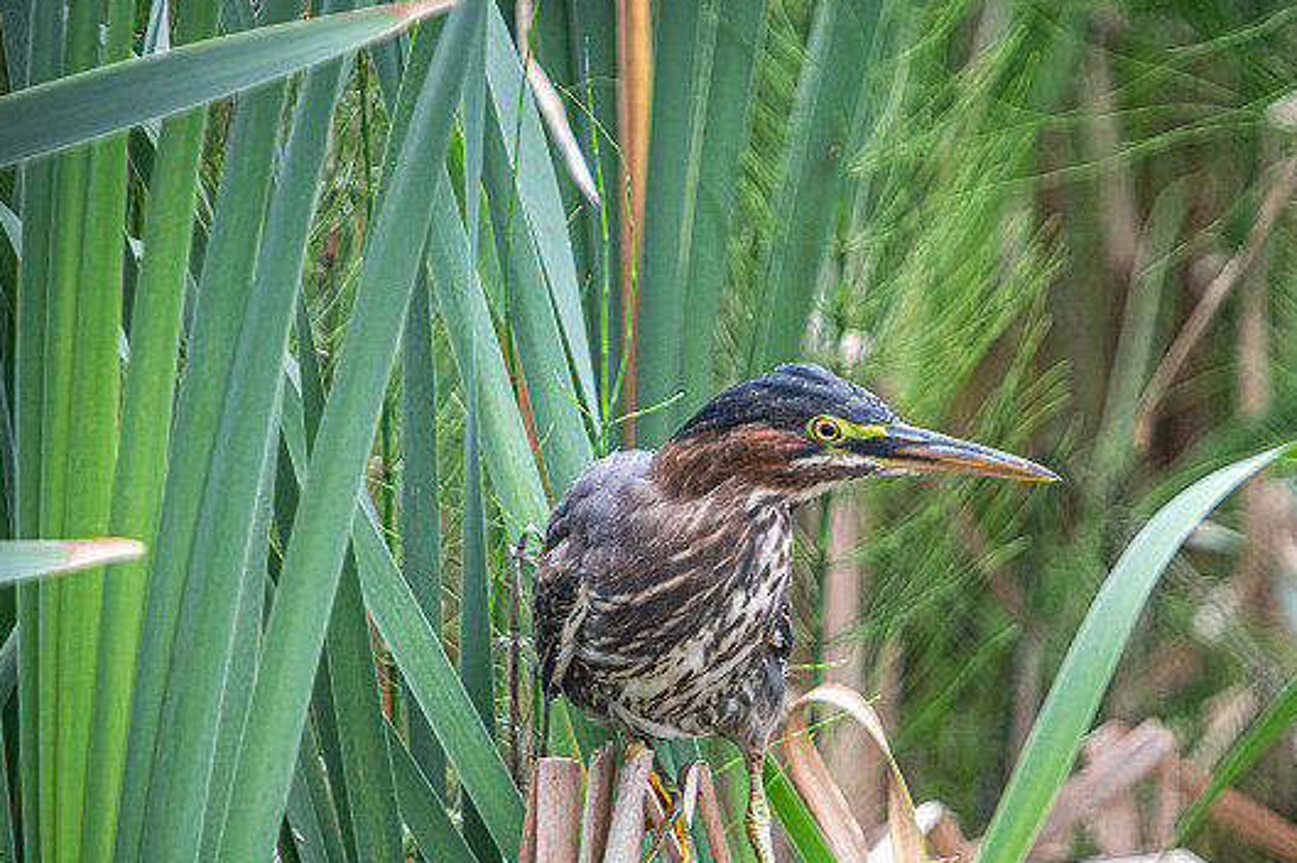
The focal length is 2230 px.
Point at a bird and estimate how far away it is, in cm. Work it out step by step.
Position in the image: (719, 579)
Edges: (655, 849), (788, 364)
Size in pixels = √((788 - 655)² + (849 - 364)²) = 503 px
Physical size ≈ 15.9 cm
Distance from the camera = focal length · physical size / size in pixels = 2230 · 15.9 / 503 = 70.5 cm
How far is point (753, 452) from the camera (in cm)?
69.5
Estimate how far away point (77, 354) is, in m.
0.613
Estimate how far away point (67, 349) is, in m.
0.613
